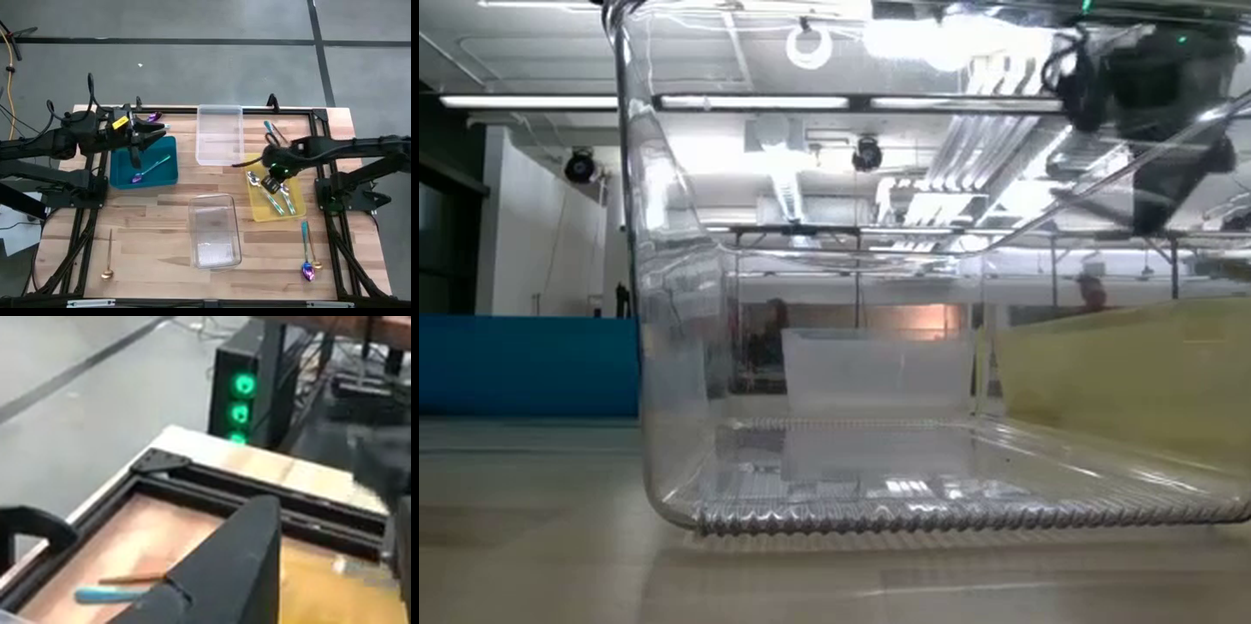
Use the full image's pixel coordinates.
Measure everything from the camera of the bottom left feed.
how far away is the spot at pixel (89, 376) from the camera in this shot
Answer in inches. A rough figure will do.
It's about 128 inches away.
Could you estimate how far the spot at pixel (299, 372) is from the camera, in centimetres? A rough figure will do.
Somewhere near 247 centimetres.
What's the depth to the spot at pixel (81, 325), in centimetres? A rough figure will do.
It's roughly 386 centimetres from the lens.
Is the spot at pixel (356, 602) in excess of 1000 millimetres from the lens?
No
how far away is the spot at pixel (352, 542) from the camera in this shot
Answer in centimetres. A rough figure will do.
Roughly 76 centimetres.
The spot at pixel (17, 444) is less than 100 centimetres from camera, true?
No
